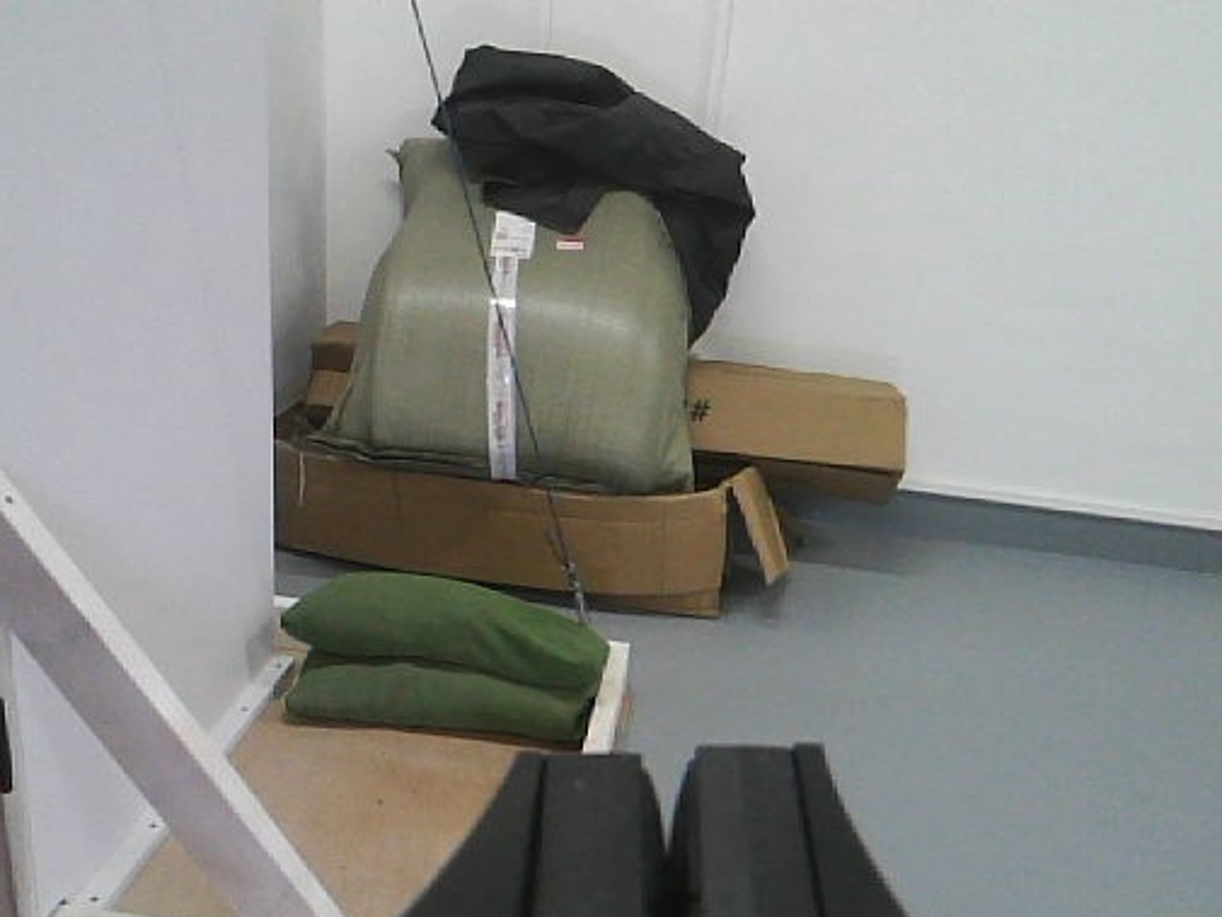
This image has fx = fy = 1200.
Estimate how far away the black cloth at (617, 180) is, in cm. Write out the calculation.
True span ≈ 61.3 cm
Edges: (456, 74), (737, 259)
Span in the image = √((737 - 456)² + (259 - 74)²) = 336 px
Depth = focal length × true span / span in the image = 1200 × 61.3 / 336 = 218.9 cm
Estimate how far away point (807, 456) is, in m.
2.316
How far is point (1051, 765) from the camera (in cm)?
187.7
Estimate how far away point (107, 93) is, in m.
1.170
